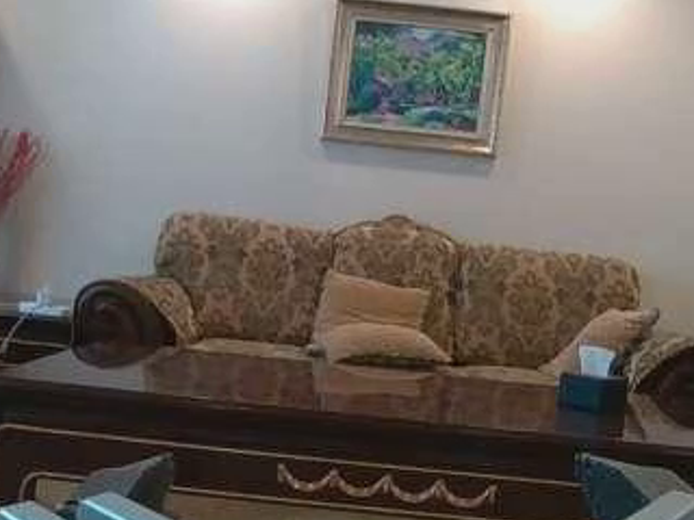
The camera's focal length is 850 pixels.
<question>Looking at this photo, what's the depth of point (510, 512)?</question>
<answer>approximately 1.750 m</answer>
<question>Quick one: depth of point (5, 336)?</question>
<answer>approximately 3.056 m</answer>
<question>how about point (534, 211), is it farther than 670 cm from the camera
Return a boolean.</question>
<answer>false</answer>
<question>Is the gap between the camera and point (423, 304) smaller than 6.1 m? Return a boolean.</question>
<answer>true</answer>
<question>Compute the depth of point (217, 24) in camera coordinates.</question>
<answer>approximately 3.904 m</answer>
